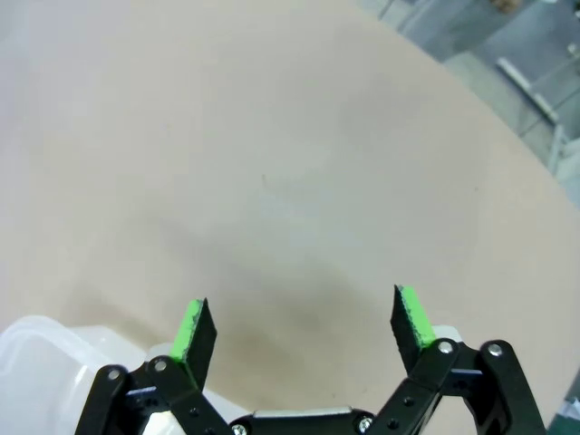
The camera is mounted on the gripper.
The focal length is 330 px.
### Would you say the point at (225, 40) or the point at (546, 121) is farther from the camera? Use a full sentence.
Of the point at (225, 40) and the point at (546, 121), the one farther from the camera is the point at (546, 121).

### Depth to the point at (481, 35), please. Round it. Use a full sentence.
The distance between the lens and the point at (481, 35) is 129 cm.

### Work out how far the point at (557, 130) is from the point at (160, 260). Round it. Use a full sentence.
Taking depth into account, the point at (557, 130) and the point at (160, 260) are 202 cm apart.

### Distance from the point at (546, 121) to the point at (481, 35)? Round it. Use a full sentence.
distance from the point at (481, 35) to the point at (546, 121) is roughly 59 cm

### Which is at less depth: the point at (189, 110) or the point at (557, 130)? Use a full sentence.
Of the point at (557, 130) and the point at (189, 110), the one nearer the lens is the point at (189, 110).

